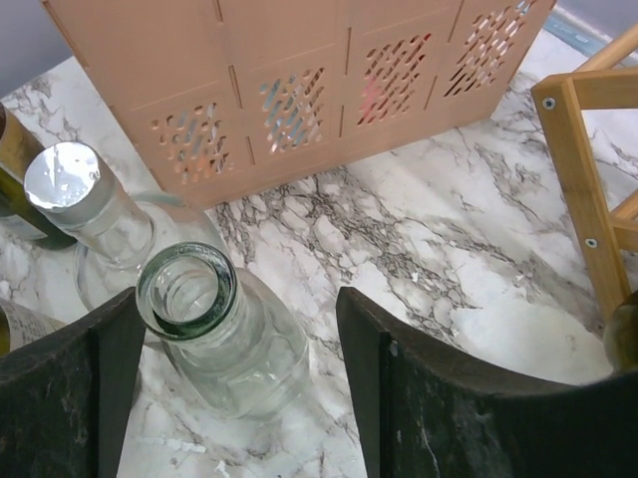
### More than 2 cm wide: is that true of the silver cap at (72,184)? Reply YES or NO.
YES

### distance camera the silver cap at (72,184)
approx. 16.9 cm

